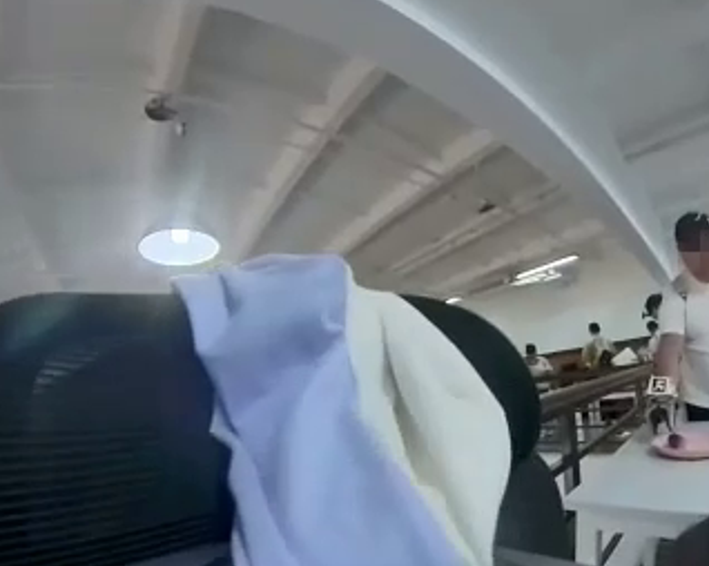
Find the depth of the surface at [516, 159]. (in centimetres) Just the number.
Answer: 382.6
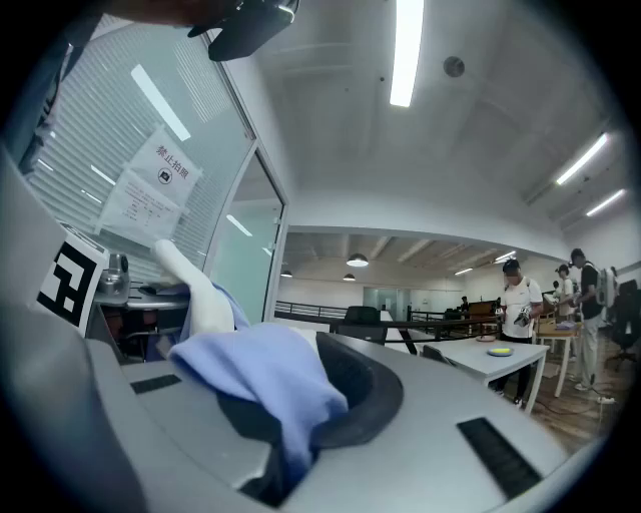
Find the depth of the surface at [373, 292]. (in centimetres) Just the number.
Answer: 689.1
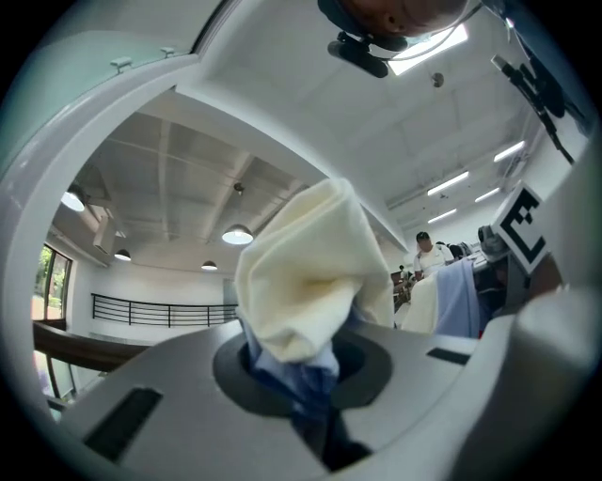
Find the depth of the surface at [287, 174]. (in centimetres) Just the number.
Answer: 308.3
